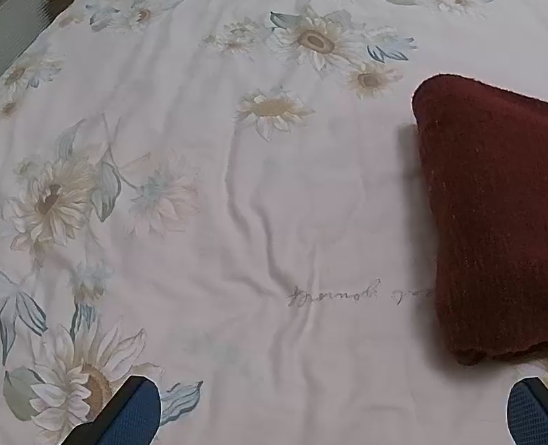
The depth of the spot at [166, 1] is 0.699 metres.
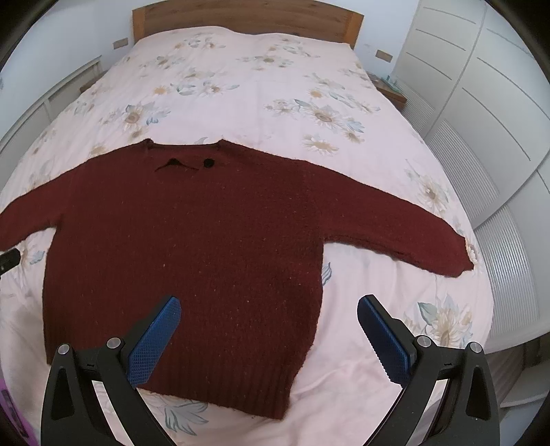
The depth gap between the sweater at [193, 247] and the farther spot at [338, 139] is 0.191 metres.
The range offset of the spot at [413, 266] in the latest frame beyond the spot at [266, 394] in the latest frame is 0.121 metres.
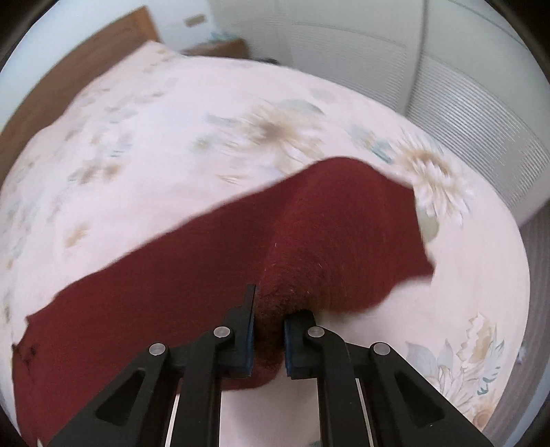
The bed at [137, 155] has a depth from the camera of 0.282 metres.
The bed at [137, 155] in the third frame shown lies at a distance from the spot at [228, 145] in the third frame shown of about 0.170 metres.
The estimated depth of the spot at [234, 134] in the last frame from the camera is 0.259 metres.
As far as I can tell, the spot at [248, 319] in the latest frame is 0.080 metres from the camera.
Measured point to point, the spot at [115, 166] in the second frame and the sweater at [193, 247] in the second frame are 0.278 metres apart.
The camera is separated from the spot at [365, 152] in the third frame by 0.219 metres.
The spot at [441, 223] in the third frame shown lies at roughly 0.168 metres from the camera.
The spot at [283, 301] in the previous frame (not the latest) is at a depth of 0.272 metres.
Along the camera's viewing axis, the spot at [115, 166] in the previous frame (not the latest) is 0.344 metres out.
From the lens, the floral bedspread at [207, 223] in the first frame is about 0.354 metres away.
